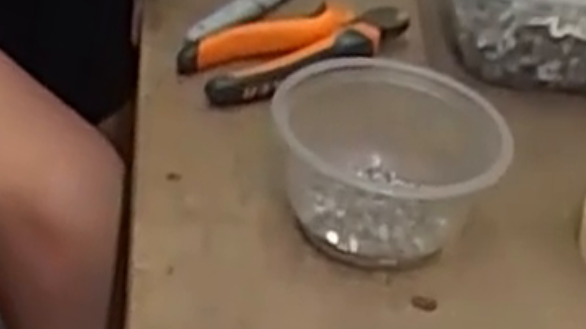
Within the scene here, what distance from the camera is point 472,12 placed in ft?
2.346

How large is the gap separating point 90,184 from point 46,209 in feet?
0.116

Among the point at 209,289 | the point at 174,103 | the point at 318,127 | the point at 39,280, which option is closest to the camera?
the point at 209,289

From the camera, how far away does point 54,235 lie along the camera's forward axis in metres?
0.825

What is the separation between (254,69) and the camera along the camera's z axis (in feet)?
2.259

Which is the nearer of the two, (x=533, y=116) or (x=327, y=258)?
(x=327, y=258)

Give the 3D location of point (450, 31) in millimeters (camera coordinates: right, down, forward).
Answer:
(102, -86, 780)

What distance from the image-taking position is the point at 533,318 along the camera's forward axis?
571 mm

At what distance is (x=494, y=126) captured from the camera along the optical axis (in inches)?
22.96

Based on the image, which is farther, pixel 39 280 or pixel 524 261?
pixel 39 280

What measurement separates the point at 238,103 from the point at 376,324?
18.0cm

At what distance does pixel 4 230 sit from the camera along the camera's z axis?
0.840m

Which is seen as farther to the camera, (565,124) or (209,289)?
(565,124)

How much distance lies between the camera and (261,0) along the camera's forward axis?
0.753m

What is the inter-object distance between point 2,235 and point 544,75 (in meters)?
0.387

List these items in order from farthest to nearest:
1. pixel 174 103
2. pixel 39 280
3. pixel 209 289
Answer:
pixel 39 280 → pixel 174 103 → pixel 209 289

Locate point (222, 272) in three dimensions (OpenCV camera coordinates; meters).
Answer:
(-0.033, 0.051, 0.570)

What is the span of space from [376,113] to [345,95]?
1.8cm

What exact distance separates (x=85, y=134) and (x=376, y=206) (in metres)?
0.311

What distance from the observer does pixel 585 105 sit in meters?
0.739

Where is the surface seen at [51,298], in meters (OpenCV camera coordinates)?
(-0.171, 0.095, 0.861)

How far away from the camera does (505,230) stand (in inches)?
24.41
